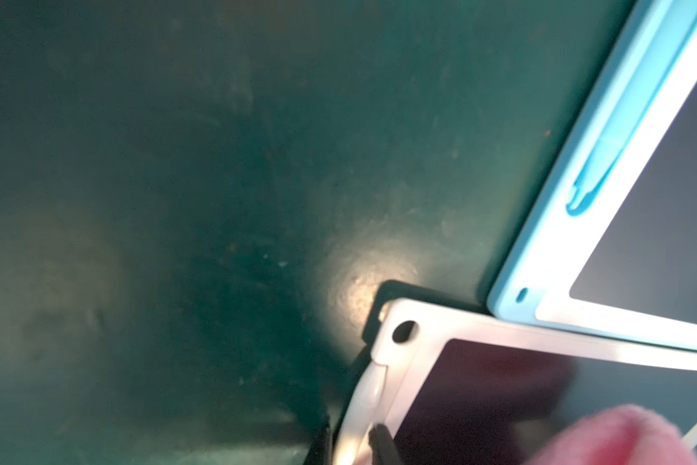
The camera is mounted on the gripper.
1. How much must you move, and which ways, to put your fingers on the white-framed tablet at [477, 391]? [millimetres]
43 millimetres to the right, 3 millimetres up, 5 millimetres forward
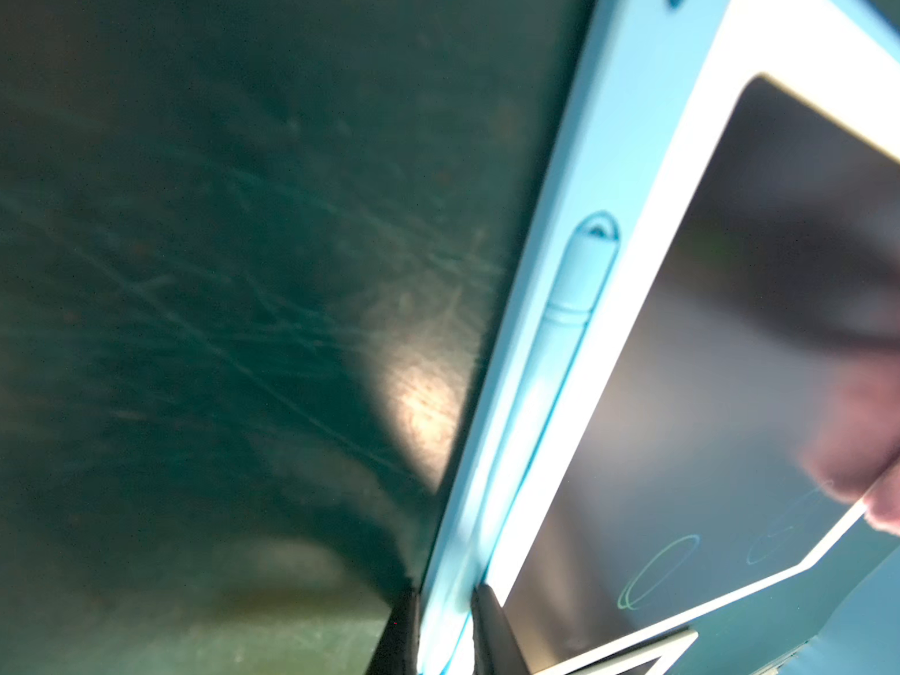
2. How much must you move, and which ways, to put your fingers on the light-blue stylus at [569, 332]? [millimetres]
20 millimetres to the right, 61 millimetres up, 4 millimetres back
